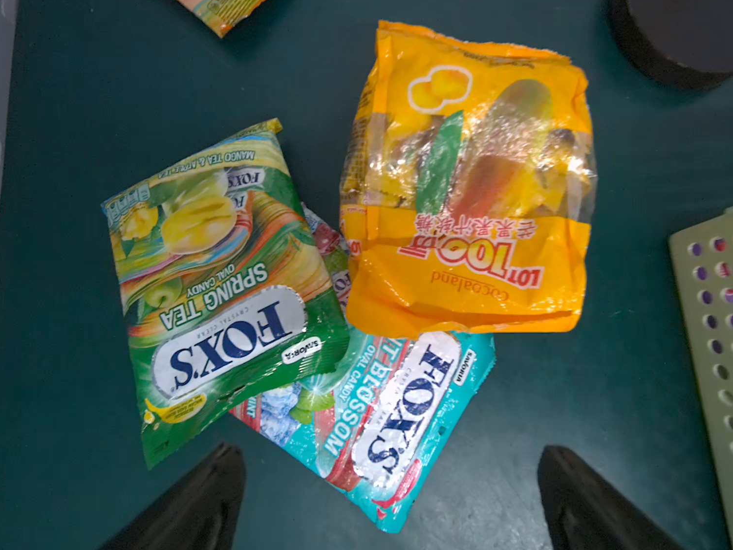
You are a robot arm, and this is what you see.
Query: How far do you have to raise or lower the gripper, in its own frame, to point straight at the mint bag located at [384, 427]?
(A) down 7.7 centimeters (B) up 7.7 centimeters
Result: A
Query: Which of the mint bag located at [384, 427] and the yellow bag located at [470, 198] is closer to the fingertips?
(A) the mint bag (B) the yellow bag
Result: A
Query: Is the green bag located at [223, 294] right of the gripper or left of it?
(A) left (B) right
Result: A
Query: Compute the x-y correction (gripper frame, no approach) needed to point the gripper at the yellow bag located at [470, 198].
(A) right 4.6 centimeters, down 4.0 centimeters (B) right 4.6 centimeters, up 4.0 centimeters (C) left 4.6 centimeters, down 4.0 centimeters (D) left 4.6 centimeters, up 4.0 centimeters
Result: B
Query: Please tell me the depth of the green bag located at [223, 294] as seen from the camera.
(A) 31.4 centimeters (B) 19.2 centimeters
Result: B
